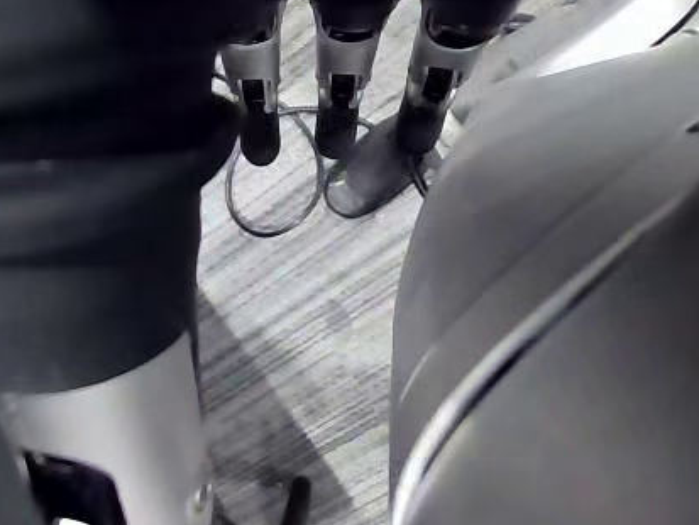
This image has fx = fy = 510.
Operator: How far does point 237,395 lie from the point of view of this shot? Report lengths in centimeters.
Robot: 56.8
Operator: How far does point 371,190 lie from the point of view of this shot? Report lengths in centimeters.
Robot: 48.7
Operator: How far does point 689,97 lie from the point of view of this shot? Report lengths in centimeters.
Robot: 10.2
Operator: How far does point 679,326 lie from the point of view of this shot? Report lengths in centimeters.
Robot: 8.3
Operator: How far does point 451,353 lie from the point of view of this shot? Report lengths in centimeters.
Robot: 9.7
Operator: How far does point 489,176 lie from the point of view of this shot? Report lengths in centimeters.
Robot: 13.7
